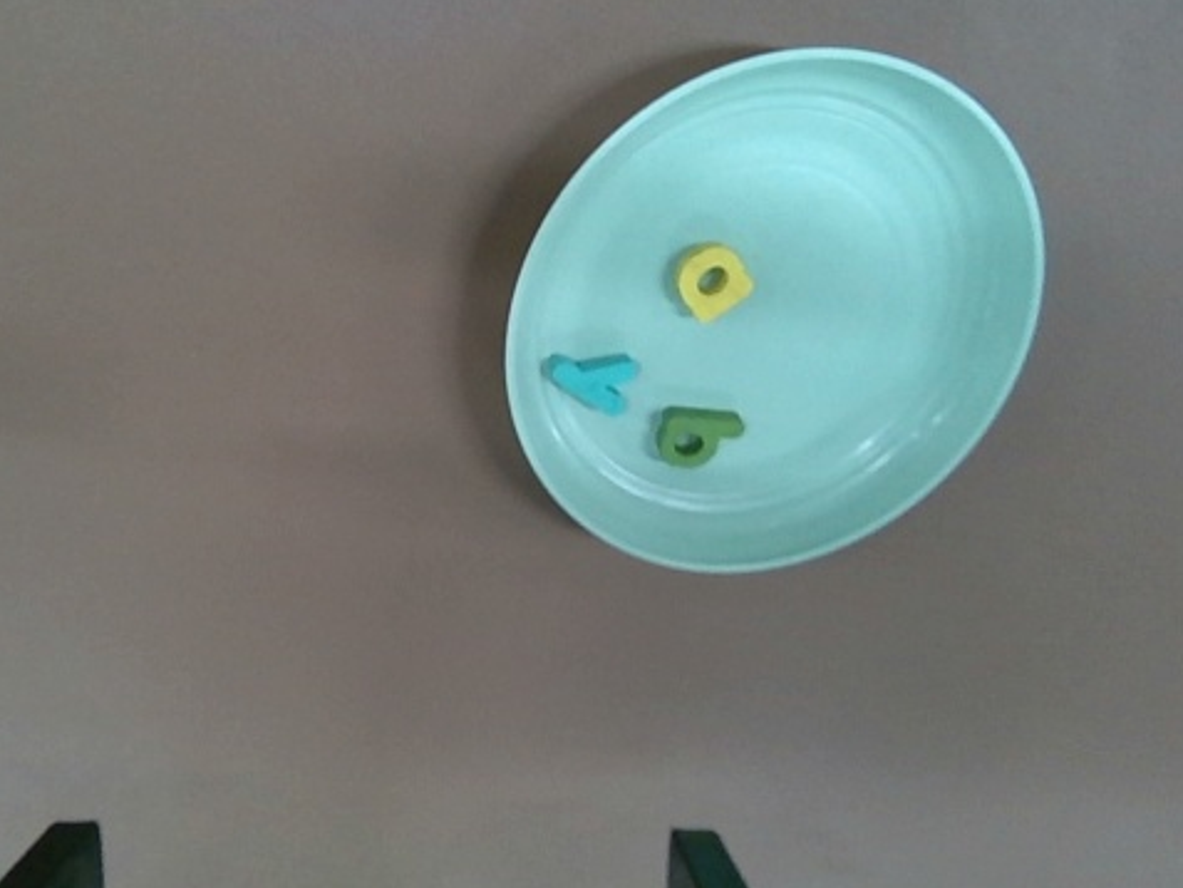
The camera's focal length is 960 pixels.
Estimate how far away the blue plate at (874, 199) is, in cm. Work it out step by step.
Actual size ~ 19.6 cm
Edges: (571, 514), (977, 107)
Size in the image = sqrt((977 - 571)**2 + (514 - 107)**2) = 575 px
Distance = focal length * actual size / size in the image = 960 * 19.6 / 575 = 32.7 cm
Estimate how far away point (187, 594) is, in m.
0.412
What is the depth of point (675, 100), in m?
0.304
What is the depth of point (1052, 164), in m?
0.351
